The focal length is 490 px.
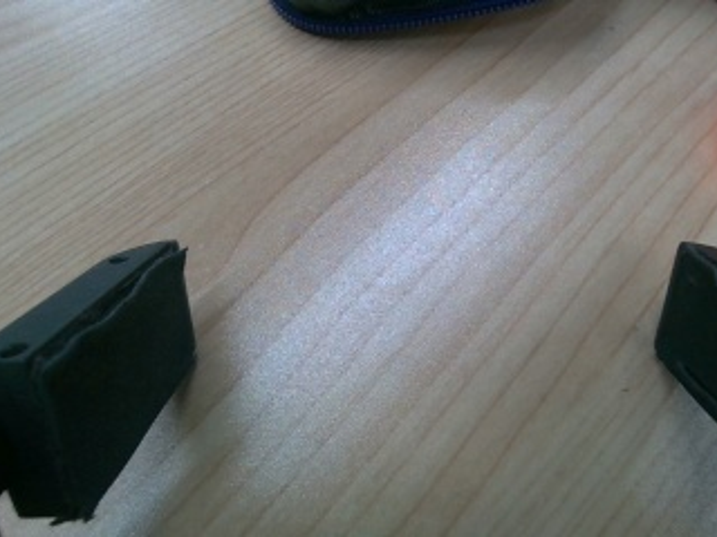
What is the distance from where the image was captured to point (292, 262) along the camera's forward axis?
10.6 centimetres

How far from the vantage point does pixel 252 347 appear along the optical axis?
9.9 cm

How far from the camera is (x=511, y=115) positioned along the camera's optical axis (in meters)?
0.117

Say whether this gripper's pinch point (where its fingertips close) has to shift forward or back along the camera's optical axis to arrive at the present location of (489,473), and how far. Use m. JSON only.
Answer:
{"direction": "back", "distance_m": 0.024}

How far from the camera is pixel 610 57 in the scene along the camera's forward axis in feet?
0.404

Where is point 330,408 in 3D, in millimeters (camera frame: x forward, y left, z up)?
(93, 5, -27)

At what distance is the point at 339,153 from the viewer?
0.116 metres

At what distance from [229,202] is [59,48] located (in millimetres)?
69

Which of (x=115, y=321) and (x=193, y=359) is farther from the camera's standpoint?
(x=193, y=359)

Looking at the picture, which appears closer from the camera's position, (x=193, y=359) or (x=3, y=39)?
(x=193, y=359)

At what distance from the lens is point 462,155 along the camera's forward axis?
11.4 cm

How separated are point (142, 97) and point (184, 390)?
7.6 centimetres

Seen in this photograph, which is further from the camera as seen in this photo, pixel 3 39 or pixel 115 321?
pixel 3 39

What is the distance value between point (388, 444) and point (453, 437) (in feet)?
0.040

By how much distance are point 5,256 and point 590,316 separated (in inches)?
4.93

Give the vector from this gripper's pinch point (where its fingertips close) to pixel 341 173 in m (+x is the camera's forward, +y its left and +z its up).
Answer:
(0.003, 0.022, 0.024)

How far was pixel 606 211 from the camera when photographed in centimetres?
10.6

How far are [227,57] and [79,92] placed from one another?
3.8 centimetres

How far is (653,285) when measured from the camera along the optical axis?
0.098 meters

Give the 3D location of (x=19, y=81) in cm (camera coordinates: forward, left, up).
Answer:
(13.0, 8.6, 4.8)

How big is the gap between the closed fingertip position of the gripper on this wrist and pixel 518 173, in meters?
0.031

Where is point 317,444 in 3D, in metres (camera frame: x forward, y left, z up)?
(0.091, 0.007, -0.033)

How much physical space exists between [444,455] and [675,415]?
1.77 inches

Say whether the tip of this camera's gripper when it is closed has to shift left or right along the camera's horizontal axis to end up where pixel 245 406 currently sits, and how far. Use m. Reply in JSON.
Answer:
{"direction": "left", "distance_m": 0.040}

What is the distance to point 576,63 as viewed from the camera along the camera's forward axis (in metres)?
0.123

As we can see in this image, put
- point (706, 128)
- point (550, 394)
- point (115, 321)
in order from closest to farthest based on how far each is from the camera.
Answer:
1. point (115, 321)
2. point (550, 394)
3. point (706, 128)

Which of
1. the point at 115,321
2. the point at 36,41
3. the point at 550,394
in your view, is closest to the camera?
the point at 115,321
